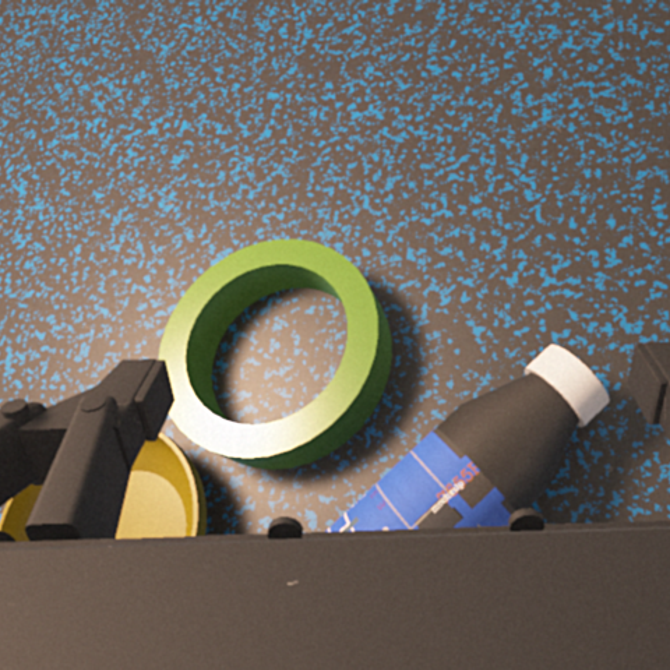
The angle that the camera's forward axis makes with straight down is 30 deg.
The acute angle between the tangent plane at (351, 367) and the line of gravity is 90 deg.
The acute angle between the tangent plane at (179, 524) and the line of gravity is 88 deg.
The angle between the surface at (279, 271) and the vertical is 1 deg.
